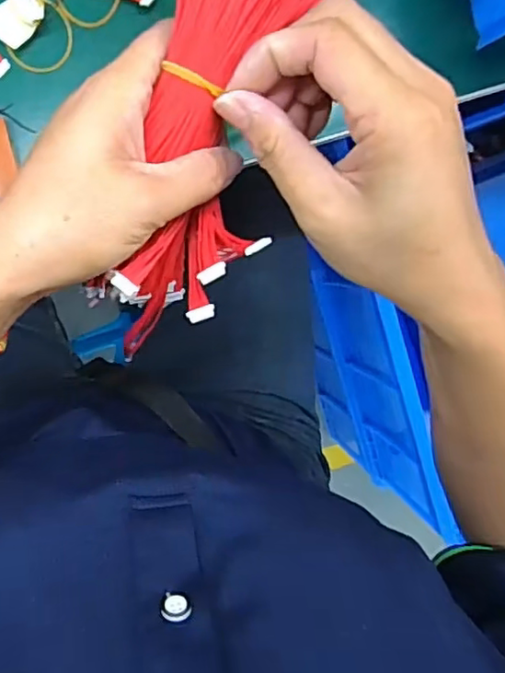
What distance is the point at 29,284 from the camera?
233mm

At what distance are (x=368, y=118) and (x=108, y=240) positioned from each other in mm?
106

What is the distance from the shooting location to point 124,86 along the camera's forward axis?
0.23 meters

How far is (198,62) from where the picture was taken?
242 mm

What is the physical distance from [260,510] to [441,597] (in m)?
0.08

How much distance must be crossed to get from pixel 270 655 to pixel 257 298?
0.40 m

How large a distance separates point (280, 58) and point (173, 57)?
45 millimetres

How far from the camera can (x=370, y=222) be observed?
244 mm

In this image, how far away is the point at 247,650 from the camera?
0.720 ft

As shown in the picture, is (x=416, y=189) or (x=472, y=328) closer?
(x=416, y=189)

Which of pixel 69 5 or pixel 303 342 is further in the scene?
pixel 303 342

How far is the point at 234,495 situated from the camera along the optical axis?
273mm

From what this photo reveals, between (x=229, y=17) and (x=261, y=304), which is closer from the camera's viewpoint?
(x=229, y=17)

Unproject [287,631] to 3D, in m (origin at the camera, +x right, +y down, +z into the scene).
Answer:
(0.010, 0.105, 0.233)

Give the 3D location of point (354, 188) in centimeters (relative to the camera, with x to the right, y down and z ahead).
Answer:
(3.8, -5.9, 24.6)

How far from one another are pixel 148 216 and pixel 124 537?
12.8 centimetres

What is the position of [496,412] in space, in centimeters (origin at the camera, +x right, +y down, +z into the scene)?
(11.4, 3.5, 32.3)

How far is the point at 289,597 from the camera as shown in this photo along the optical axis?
9.54 inches

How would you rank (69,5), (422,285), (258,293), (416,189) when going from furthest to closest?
1. (258,293)
2. (69,5)
3. (422,285)
4. (416,189)

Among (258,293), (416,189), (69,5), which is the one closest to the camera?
(416,189)

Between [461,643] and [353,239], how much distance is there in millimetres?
162

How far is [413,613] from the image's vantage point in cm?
26.0

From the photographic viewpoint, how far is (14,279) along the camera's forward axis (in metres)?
0.23
